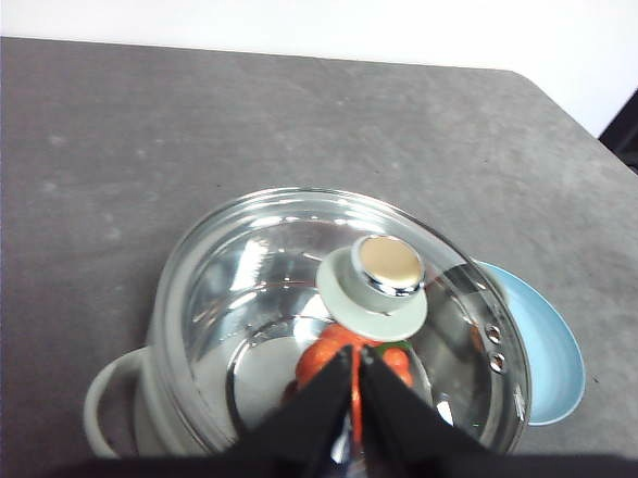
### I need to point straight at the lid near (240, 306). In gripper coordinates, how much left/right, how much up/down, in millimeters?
Move the gripper 86 millimeters to the left and 89 millimeters down.

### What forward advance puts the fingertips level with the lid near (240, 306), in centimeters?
It's 21.8 centimeters.

